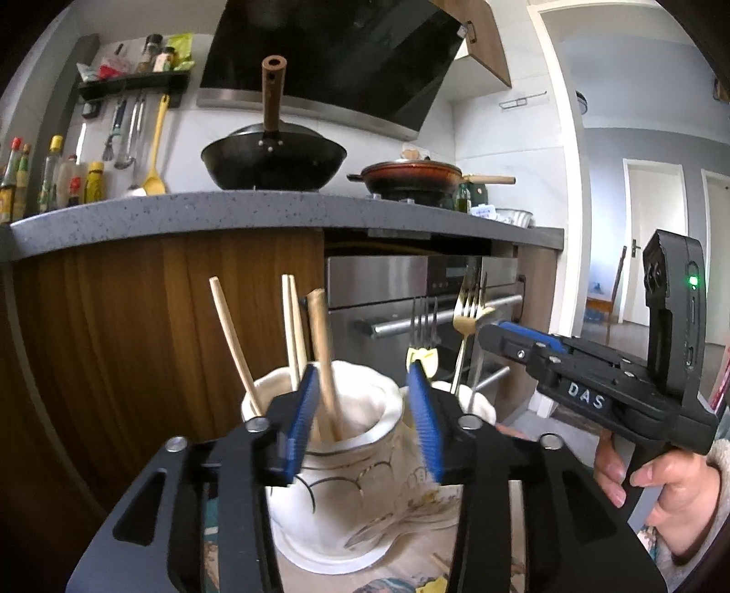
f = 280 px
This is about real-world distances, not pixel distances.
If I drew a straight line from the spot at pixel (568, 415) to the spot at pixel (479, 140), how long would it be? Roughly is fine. 144 centimetres
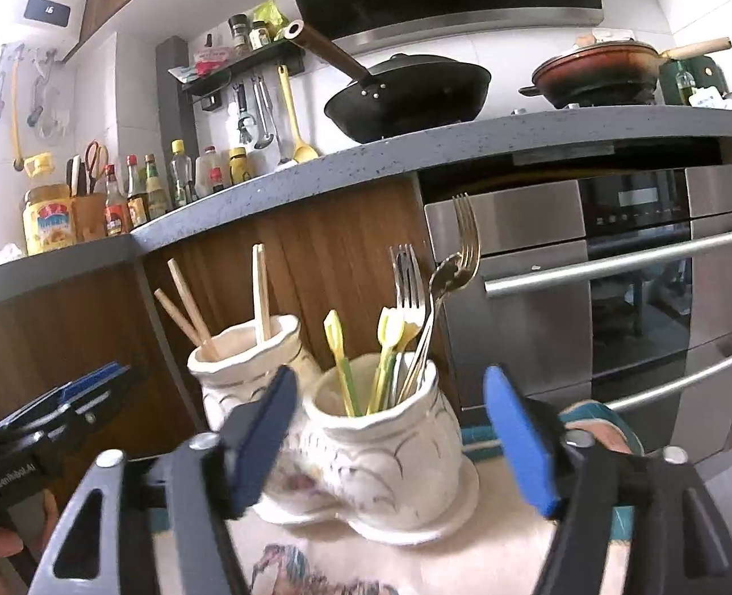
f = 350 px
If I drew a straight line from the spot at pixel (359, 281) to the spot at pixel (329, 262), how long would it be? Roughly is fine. 5 centimetres
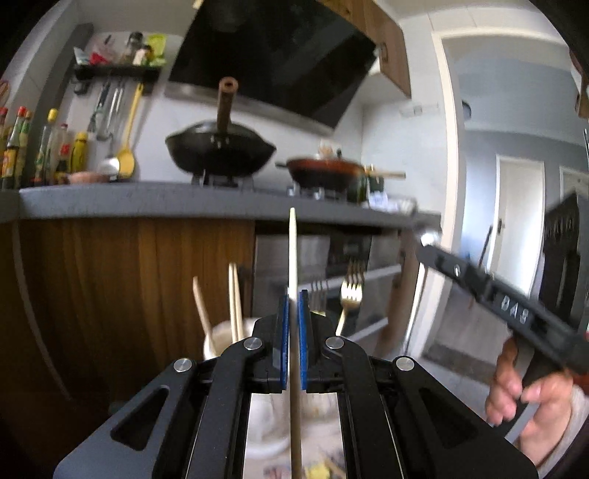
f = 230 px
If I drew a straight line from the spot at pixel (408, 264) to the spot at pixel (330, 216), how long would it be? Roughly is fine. 57 centimetres
